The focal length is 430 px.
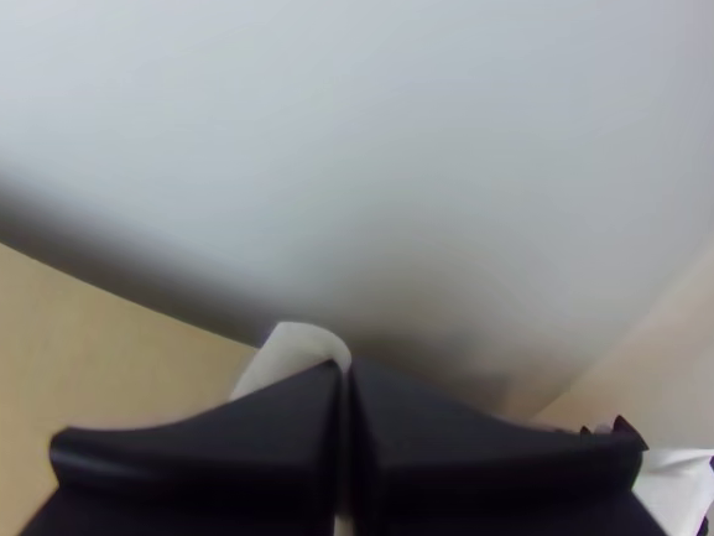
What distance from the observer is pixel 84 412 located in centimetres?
22.2

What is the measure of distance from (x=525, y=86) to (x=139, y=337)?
500 millimetres

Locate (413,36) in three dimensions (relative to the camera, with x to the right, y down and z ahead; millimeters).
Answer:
(63, -248, 408)

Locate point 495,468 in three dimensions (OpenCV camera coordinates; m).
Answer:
(0.014, 0.020, 0.038)

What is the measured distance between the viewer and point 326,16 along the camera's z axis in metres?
0.38

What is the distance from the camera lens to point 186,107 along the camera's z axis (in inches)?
15.92

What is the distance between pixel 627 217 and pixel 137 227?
2.617 feet

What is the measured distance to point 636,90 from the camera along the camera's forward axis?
0.50 meters

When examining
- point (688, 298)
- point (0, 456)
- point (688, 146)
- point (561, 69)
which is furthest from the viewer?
point (688, 298)

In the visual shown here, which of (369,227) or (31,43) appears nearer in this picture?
(31,43)

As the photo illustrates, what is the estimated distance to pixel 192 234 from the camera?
49.7 centimetres

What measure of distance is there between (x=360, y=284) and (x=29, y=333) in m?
0.44

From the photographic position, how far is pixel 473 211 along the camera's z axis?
1.870 ft

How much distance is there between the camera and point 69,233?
0.45m

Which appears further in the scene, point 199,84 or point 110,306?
point 199,84

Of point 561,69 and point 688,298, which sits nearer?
point 561,69

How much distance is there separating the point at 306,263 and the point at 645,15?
0.61m

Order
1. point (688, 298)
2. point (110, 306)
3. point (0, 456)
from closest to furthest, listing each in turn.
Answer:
point (0, 456) < point (110, 306) < point (688, 298)

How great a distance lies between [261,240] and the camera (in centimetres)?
52.4

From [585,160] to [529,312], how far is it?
12.48 inches

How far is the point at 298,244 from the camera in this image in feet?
1.77

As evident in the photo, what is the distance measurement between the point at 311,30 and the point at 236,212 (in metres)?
0.23

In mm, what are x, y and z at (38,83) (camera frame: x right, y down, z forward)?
(-348, -202, 340)
